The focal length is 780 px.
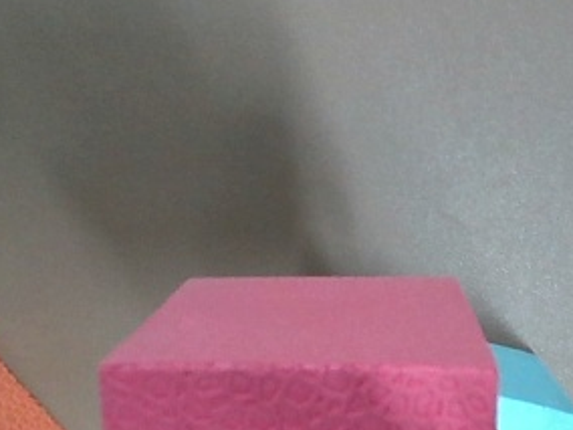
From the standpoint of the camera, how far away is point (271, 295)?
0.158 m

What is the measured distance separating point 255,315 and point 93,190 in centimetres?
15.4

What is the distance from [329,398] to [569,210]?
7.21 inches

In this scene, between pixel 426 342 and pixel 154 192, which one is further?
pixel 154 192

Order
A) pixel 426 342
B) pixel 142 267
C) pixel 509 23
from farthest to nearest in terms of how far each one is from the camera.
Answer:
pixel 142 267 > pixel 509 23 > pixel 426 342

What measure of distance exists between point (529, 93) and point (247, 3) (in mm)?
103

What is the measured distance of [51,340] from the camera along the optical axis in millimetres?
288

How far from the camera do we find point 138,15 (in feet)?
0.887

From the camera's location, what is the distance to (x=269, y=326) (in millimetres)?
135

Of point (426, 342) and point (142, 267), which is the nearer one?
point (426, 342)

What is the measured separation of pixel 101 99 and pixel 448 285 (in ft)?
0.514

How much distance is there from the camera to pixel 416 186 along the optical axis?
0.272 metres

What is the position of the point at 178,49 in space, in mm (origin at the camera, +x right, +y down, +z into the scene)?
(-37, -57, 271)

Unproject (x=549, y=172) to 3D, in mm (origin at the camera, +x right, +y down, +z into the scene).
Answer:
(93, -15, 268)

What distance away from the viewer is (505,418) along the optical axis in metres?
0.219

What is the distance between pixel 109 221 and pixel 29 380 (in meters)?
0.064

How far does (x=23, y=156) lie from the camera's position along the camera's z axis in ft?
0.918

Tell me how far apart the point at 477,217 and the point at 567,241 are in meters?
0.034

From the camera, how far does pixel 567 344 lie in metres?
0.276

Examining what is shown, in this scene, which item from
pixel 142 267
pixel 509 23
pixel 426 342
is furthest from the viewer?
pixel 142 267

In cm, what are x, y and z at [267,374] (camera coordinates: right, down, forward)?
(-0.2, 2.3, 11.5)

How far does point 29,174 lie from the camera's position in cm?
28.0
